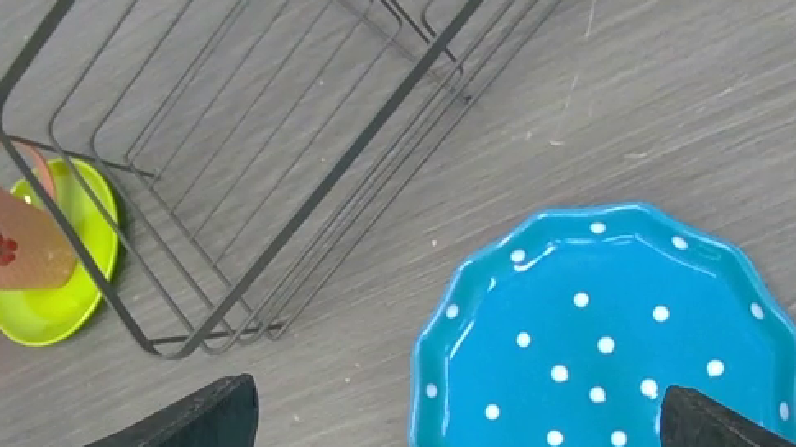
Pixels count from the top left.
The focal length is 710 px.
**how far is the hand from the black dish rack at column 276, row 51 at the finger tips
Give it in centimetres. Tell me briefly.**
Something like 44.2 cm.

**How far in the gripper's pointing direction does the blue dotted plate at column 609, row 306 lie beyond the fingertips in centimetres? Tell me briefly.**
Looks like 15.1 cm.

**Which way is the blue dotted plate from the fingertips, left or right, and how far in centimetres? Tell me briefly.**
Maybe 7.5 cm to the right.

